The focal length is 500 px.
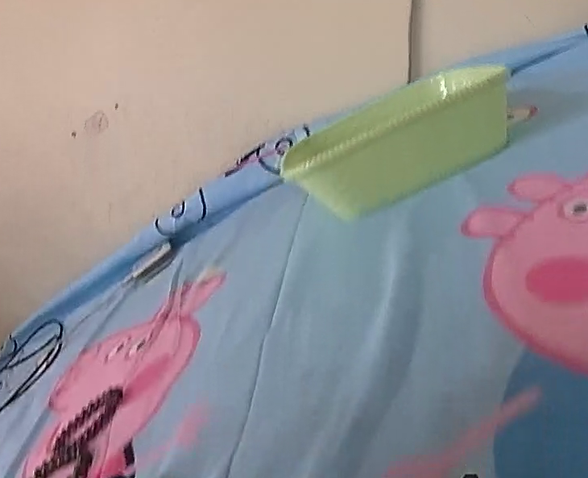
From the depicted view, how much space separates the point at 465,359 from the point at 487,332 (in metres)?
0.014

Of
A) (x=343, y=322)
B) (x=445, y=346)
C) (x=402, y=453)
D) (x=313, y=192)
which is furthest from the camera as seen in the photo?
(x=313, y=192)

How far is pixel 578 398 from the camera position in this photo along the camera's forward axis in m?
0.123

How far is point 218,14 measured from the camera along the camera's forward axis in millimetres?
568

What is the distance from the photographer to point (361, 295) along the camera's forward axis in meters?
0.245

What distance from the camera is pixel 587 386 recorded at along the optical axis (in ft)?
0.410

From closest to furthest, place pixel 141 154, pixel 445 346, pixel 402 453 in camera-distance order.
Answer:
pixel 402 453 < pixel 445 346 < pixel 141 154

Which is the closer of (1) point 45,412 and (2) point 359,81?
(1) point 45,412

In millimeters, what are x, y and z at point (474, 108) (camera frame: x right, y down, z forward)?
(112, -90, 300)

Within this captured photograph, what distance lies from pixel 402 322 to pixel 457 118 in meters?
0.162

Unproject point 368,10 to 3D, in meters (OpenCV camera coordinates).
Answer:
(0.077, -0.280, 0.548)

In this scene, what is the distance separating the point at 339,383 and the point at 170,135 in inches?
20.35

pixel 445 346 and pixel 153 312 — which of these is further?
pixel 153 312

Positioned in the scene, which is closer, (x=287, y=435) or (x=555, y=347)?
(x=555, y=347)

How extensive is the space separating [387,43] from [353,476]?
529mm

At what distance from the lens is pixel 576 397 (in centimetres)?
12.4

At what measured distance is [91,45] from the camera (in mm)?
594

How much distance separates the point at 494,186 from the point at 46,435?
374 mm

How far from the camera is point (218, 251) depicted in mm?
478

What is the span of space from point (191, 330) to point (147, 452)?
117 millimetres

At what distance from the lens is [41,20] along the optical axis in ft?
1.907

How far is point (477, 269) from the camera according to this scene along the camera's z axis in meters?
0.208

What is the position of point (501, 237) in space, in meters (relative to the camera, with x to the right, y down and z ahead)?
(0.097, -0.004, 0.220)
